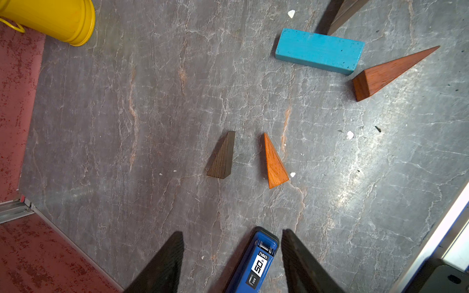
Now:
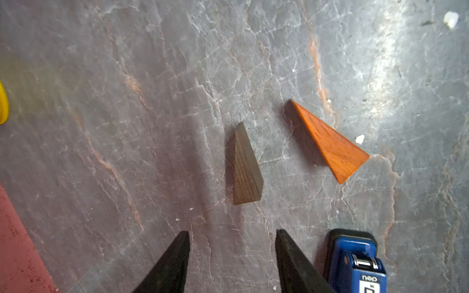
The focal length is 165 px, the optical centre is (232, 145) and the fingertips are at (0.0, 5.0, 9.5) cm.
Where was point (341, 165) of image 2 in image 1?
[273, 177]
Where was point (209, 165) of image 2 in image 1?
[202, 147]
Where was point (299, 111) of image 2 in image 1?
[264, 138]
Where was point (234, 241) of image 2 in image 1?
[192, 208]
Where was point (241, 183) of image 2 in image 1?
[217, 163]
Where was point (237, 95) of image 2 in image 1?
[239, 115]
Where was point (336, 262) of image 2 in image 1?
[250, 249]
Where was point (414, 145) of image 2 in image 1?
[317, 191]
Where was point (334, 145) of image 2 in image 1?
[274, 165]
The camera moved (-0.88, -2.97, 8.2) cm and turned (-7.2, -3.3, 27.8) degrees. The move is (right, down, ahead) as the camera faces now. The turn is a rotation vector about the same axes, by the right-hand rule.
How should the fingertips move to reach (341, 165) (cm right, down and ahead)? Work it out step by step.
Match in image 1: (273, 177)
Lens distortion: small
With the camera's turn undone = (273, 177) rotated by (7.2, 3.3, -27.8) degrees = (288, 132)
Parallax in x = 288 - 341 = -53 px
Pixels from centre = 288 - 232 = 56 px
Depth = (focal length * move right - pixels from centre * move ahead) / parallax = (165 * (-0.88) - 56 * 8.2) / (-53) = (-145.2 - 459.2) / (-53) = -604.4 / (-53) = 11.4 cm
Right of the camera = (x - centre x) * depth / focal length = (341 - 232) * 11.4 / 165 = 7.5 cm
Down from the camera = (y - centre y) * depth / focal length = (165 - 145) * 11.4 / 165 = 1.4 cm
From the fingertips = (right, down, depth) - fingertips = (7.5, 1.4, 11.4) - (0.0, 5.0, 9.5) = (7.5, -3.6, 1.9) cm
Is that point where the fingertips would close? no
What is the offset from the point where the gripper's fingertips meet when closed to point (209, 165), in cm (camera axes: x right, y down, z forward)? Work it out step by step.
Match in image 1: (202, 147)
Lens distortion: small
With the camera's turn undone = (202, 147) rotated by (7.2, 3.3, -27.8) degrees = (211, 139)
Parallax in y = 139 - 165 = -26 px
Pixels from centre = 139 - 145 = -6 px
Depth = (focal length * move down - pixels from centre * move ahead) / parallax = (165 * (-2.97) - (-6) * 8.2) / (-26) = (-490.05 - (-49.2)) / (-26) = -440.85 / (-26) = 17.0 cm
Right of the camera = (x - centre x) * depth / focal length = (209 - 232) * 17.0 / 165 = -2.4 cm
Down from the camera = (y - centre y) * depth / focal length = (165 - 145) * 17.0 / 165 = 2.1 cm
From the fingertips = (right, down, depth) - fingertips = (-2.4, 2.1, 17.0) - (0.0, 5.0, 9.5) = (-2.4, -2.9, 7.5) cm
Is that point where the fingertips would close? no
